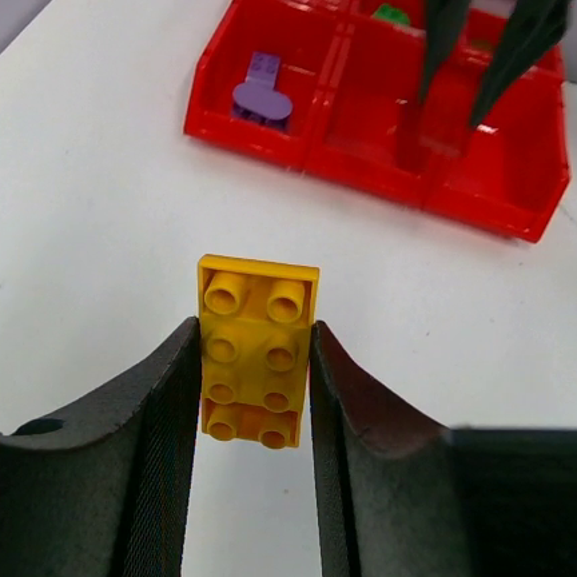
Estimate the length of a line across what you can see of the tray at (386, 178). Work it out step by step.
Actual size ≈ 35.8 cm
Edge pixels: (218, 27), (566, 135)
Apparent size = sqrt((566 - 218)^2 + (135 - 27)^2) = 364 px
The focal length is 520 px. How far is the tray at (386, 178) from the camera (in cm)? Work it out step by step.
Depth = focal length * actual size / apparent size = 520 * 35.8 / 364 = 51.1 cm
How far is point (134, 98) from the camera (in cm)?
54.8
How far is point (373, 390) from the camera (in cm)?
9.5
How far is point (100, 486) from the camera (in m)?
0.063
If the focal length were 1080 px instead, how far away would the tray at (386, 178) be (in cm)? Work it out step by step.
Depth = focal length * actual size / apparent size = 1080 * 35.8 / 364 = 106.2 cm
